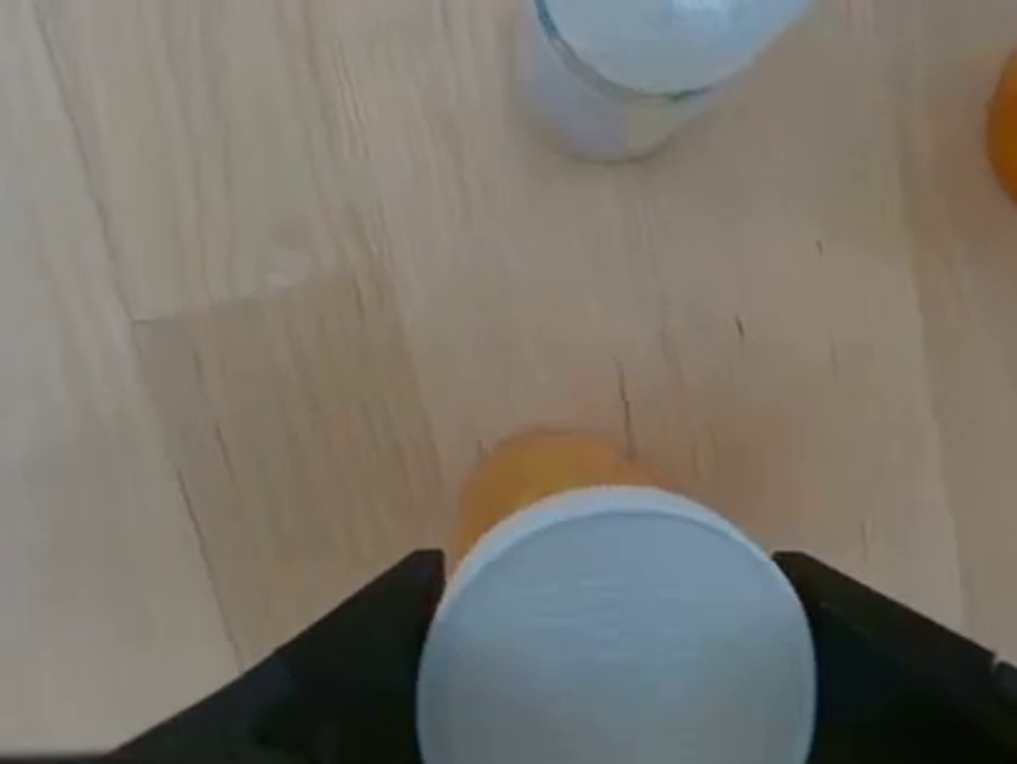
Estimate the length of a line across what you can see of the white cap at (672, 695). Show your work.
True size ~ 4.1 cm
Edges: (419, 695), (812, 695)
Size in pixels = 812 - 419 = 393 px
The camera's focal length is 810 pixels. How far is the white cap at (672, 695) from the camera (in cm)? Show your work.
Depth = focal length * true size / size in pixels = 810 * 4.1 / 393 = 8.5 cm
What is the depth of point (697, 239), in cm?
14.7
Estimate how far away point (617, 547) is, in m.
0.08
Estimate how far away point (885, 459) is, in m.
0.15
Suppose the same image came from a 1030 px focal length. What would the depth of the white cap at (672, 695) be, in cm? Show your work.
Depth = focal length * true size / size in pixels = 1030 * 4.1 / 393 = 10.7 cm
